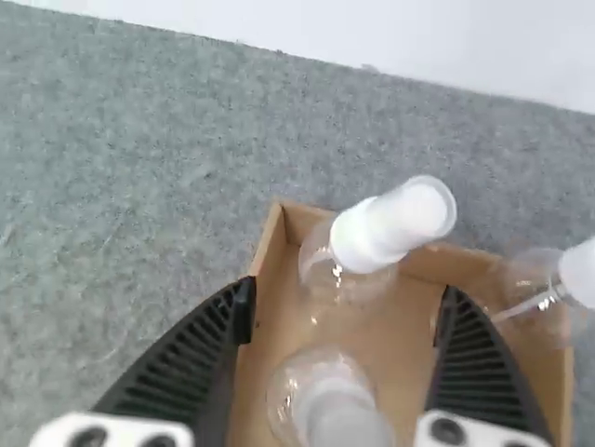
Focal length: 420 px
The surface at (154, 281) or the surface at (353, 118), which one's closer? Return JSON.
Answer: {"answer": "surface at (154, 281)"}
The surface at (318, 342) or the surface at (312, 196), which one's closer? Return JSON.
Answer: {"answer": "surface at (318, 342)"}
I'd like the distance from the camera to the surface at (137, 210). (Unit: millimeters) Return JSON.
Answer: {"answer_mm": 295}
need distance the surface at (554, 202) to the surface at (154, 281)
(Unit: millimeters) Return JSON.
Answer: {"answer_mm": 291}
what depth is the surface at (554, 202) at
(Unit: millimeters) Return JSON.
Answer: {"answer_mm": 313}
what depth is the surface at (494, 123) at
(Unit: millimeters) Return JSON.
Answer: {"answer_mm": 335}
How far would I have to move to get from the surface at (353, 118) to the surface at (312, 196) in a straight line? (Unit: millimeters) Return JSON.
Answer: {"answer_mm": 77}
